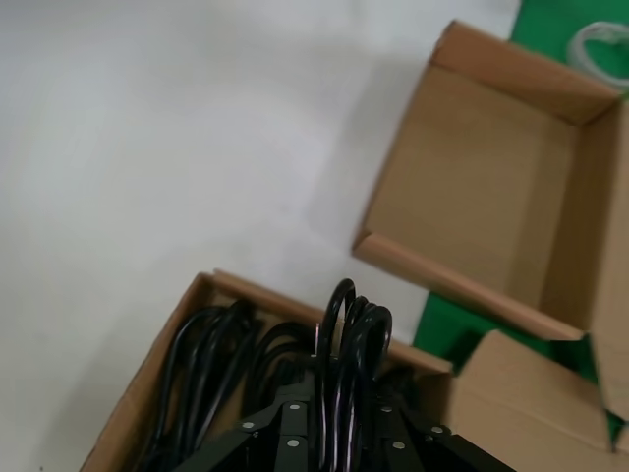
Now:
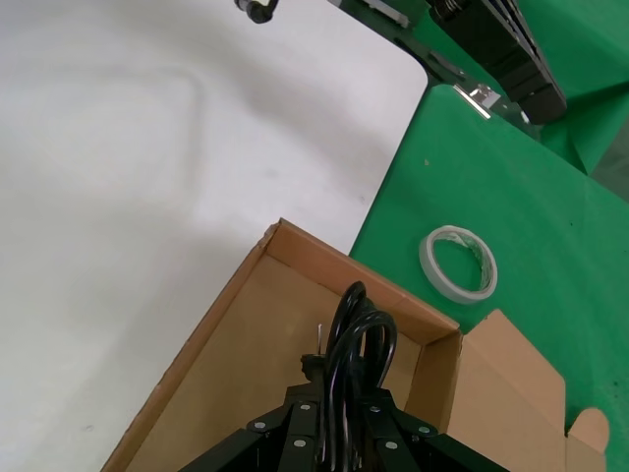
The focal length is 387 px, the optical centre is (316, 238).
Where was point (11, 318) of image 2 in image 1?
[270, 121]
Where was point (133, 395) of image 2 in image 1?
[362, 167]
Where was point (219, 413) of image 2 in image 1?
[425, 176]
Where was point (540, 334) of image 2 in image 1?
out of view
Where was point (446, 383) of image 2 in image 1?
[612, 140]
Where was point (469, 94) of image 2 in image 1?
out of view
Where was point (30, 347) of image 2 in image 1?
[288, 138]
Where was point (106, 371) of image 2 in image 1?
[340, 151]
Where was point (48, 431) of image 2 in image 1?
[317, 187]
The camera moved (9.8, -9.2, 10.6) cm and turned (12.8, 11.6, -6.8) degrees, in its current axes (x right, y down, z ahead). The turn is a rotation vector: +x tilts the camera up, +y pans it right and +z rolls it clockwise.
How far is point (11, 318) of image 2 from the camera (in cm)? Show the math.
In image 1: (270, 121)
Lens distortion: small
Without the rotation = (270, 121) rotated by (-12.8, -11.6, 6.8) degrees = (201, 199)
Shift in x = 201 - 11 = 190 px
Pixels from centre = 201 - 316 = -115 px
Depth = (focal length * move right - pixels from centre * move ahead) / shift = (387 * 9.8 - (-115) * 10.6) / 190 = (3792.6 - (-1219)) / 190 = 5011.6 / 190 = 26.4 cm
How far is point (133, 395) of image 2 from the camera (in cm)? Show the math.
In image 1: (362, 167)
Lens distortion: small
Without the rotation = (362, 167) rotated by (-12.8, -11.6, 6.8) degrees = (286, 256)
Shift in x = 286 - 133 = 153 px
Pixels from centre = 286 - 316 = -30 px
Depth = (focal length * move right - pixels from centre * move ahead) / shift = (387 * 9.8 - (-30) * 10.6) / 153 = (3792.6 - (-318)) / 153 = 4110.6 / 153 = 26.9 cm
